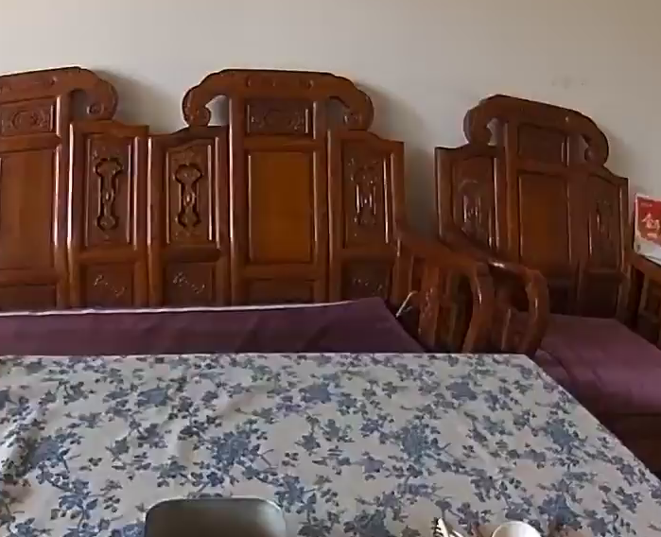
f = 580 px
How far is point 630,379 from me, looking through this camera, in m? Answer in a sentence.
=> The image puts point 630,379 at a depth of 1.21 m.
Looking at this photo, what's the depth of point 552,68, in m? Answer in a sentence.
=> By my estimate, point 552,68 is 1.72 m from the camera.
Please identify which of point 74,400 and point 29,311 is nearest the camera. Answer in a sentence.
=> Of point 74,400 and point 29,311, the shallower in depth is point 74,400.
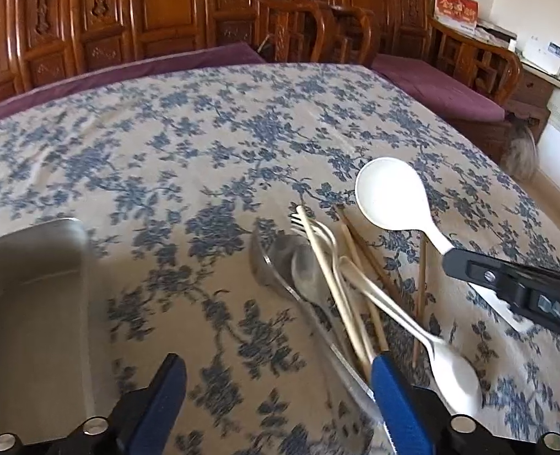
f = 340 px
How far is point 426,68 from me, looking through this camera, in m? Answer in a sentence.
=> The image puts point 426,68 at a depth of 1.17 m.
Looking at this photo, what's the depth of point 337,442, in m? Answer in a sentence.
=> By my estimate, point 337,442 is 0.17 m from the camera.
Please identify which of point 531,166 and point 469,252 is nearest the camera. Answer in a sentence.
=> Of point 531,166 and point 469,252, the shallower in depth is point 469,252.
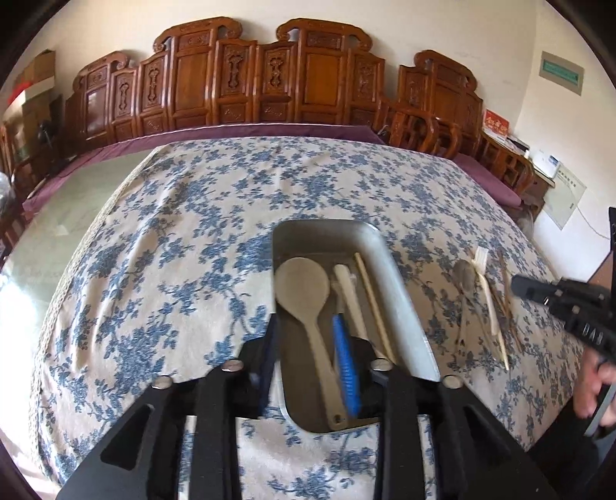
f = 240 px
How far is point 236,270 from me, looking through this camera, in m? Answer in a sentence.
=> The image puts point 236,270 at a depth of 0.27 m.
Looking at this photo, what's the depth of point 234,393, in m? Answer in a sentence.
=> By my estimate, point 234,393 is 0.07 m from the camera.
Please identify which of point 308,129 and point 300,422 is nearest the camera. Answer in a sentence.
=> Of point 308,129 and point 300,422, the shallower in depth is point 300,422.
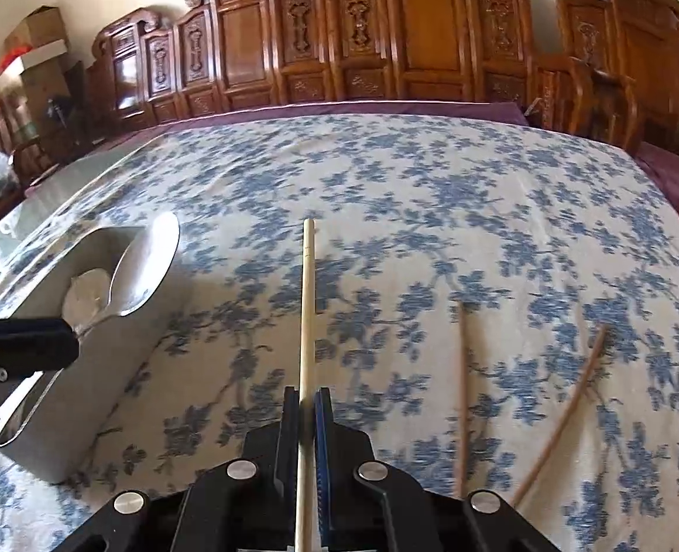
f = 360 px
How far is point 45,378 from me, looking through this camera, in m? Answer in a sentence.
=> The image puts point 45,378 at a depth of 0.19 m.
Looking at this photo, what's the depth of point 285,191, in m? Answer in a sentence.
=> By my estimate, point 285,191 is 0.39 m from the camera.
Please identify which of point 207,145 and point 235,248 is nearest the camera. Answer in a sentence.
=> Of point 207,145 and point 235,248, the shallower in depth is point 235,248.
